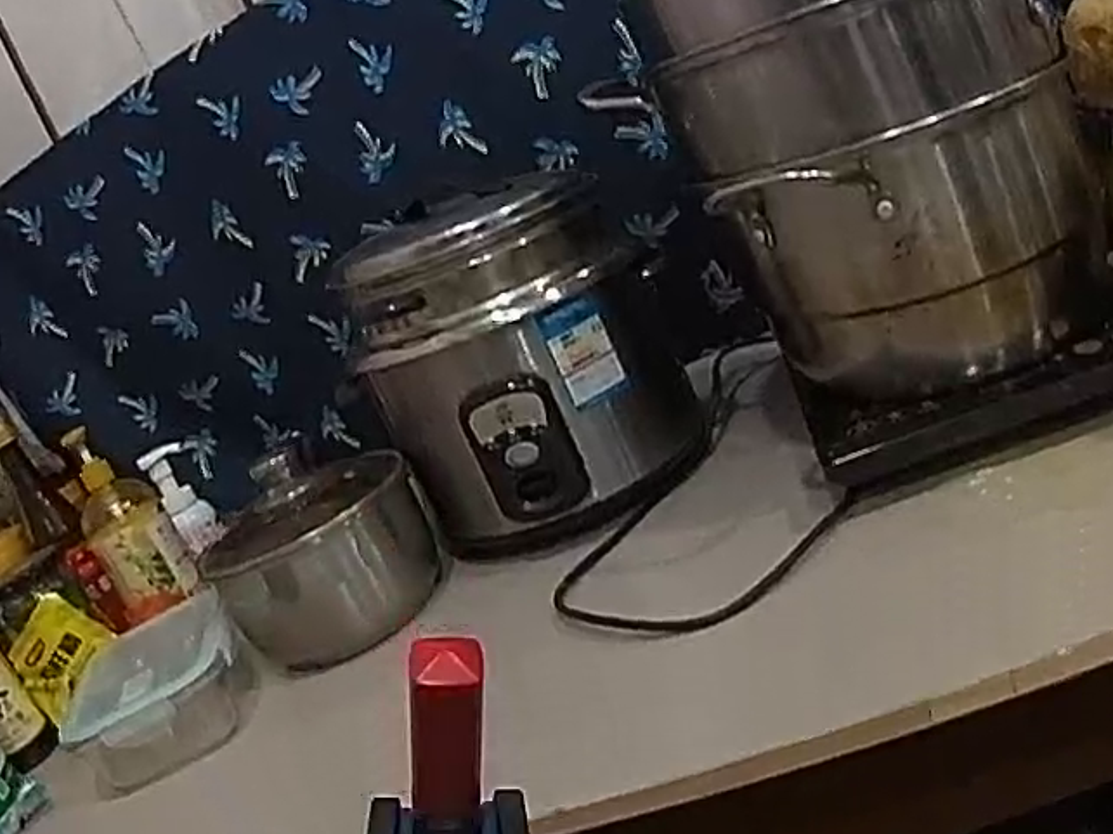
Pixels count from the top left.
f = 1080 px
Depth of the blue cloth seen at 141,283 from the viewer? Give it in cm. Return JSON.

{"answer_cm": 110.0}

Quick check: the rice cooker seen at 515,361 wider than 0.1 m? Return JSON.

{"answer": true}

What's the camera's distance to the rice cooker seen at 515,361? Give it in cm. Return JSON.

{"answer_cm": 75.7}

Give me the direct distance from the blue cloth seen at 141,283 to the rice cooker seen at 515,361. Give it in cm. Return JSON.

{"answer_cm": 53.7}

